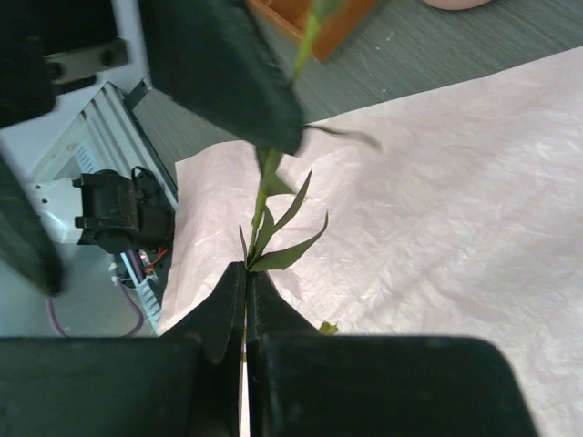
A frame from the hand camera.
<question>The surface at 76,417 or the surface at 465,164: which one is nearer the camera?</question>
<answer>surface at 76,417</answer>
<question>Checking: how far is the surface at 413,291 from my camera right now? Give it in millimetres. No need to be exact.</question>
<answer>408</answer>
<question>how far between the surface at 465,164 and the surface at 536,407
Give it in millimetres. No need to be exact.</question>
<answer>225</answer>
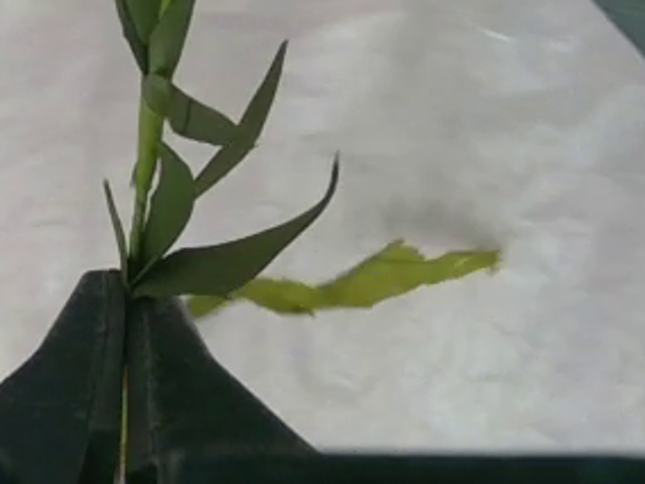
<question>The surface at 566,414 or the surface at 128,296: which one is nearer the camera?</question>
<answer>surface at 128,296</answer>
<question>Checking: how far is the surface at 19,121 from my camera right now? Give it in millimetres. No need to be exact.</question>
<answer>364</answer>
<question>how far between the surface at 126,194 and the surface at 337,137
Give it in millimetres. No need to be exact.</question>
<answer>81</answer>
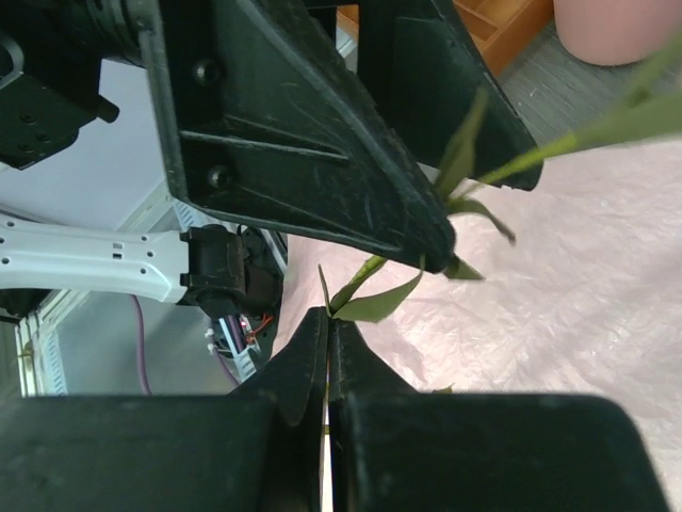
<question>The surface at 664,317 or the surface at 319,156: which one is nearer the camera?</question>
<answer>surface at 319,156</answer>
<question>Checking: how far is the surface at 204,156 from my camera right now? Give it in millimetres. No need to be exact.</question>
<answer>131</answer>
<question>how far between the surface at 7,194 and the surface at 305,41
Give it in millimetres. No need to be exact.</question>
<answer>738</answer>
